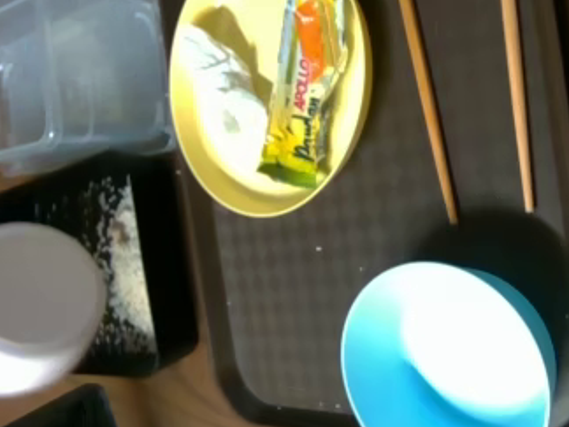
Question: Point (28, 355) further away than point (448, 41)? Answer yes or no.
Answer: yes

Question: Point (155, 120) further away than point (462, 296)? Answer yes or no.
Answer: yes

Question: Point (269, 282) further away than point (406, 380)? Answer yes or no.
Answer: yes

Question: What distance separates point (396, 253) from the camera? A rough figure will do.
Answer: 13 in

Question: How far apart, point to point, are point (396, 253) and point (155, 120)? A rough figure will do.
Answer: 10 in

